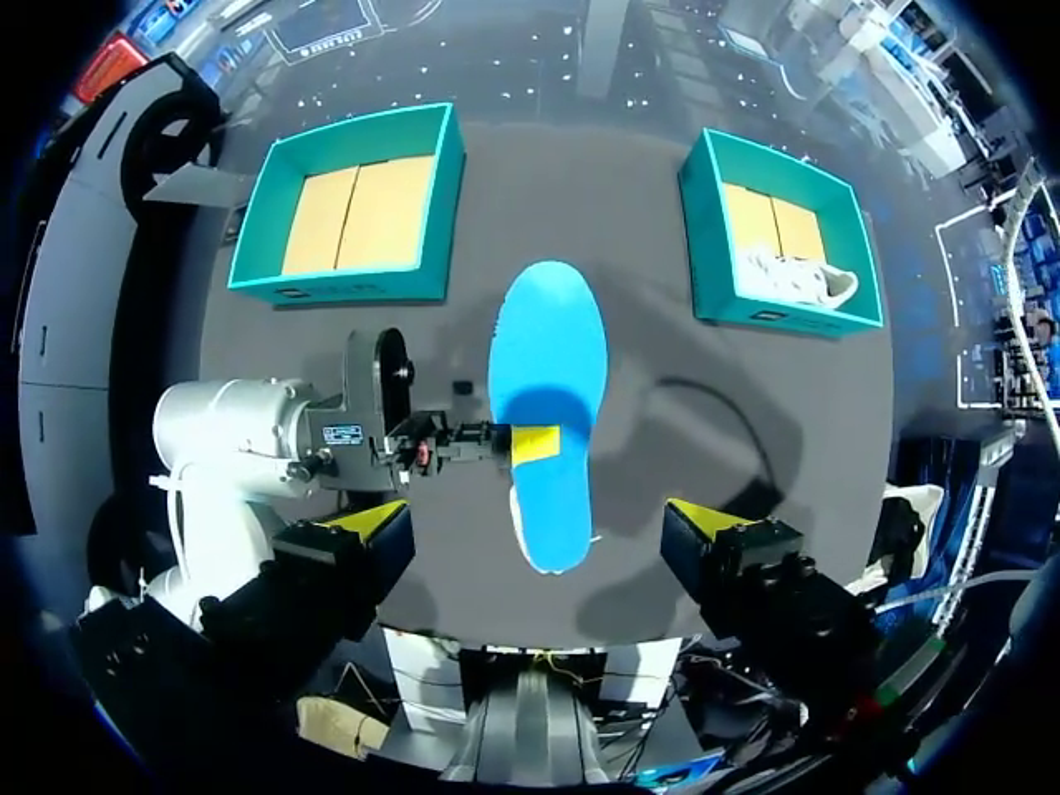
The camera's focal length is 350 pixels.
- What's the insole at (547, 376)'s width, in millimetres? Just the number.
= 77
